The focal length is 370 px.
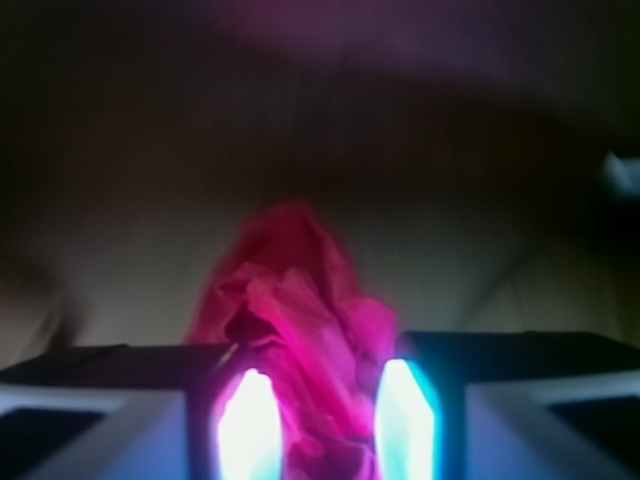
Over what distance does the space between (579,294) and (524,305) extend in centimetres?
1.8

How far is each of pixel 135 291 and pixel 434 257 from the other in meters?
0.083

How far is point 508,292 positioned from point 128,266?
0.347ft

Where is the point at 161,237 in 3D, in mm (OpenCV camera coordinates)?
(-45, -1, 101)

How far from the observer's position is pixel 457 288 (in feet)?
0.330

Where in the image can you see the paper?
[295,334]

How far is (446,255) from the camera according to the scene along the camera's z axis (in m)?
0.102

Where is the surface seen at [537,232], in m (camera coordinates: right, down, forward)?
(0.064, -0.002, 0.105)

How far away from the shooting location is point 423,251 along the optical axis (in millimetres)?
102

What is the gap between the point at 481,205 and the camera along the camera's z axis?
0.349ft

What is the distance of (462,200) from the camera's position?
0.350 ft

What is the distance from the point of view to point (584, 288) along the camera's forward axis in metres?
0.102

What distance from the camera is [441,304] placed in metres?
0.100

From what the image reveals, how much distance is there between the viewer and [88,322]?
9.4 cm
